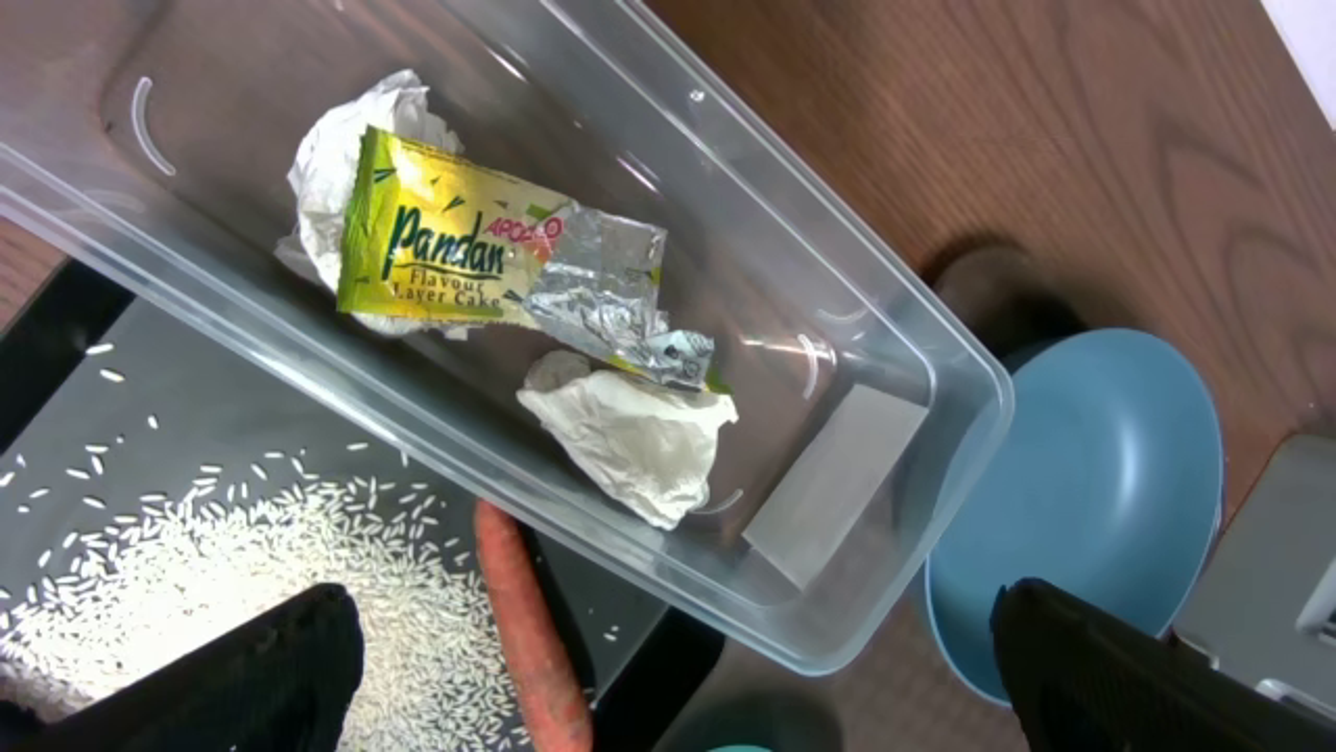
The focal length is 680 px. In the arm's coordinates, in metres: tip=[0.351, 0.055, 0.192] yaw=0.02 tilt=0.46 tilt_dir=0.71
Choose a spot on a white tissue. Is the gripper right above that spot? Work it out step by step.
White tissue: at (633, 427)
Spot straight below the gripper: (497, 384)
Offset right in the image ≈ 0.048 m
Offset up in the image ≈ -0.013 m
Image right, in the arm's axes = (cos(yaw), sin(yaw)) = (cos(0.02), sin(0.02)) = (1.000, 0.020)
Image up, in the arm's axes = (-sin(yaw), cos(yaw)) = (-0.020, 1.000)
Move = offset right · image right + offset up · image up = 0.048 · (1.000, 0.020) + (-0.013) · (-0.020, 1.000) = (0.048, -0.012) m
New position = tip + move = (0.351, 0.055) + (0.048, -0.012) = (0.399, 0.043) m
Distance to move = √(0.048² + (-0.012)²) = 0.049 m
Lined up (within 0.02 m)? 0.049 ≥ 0.02, so no
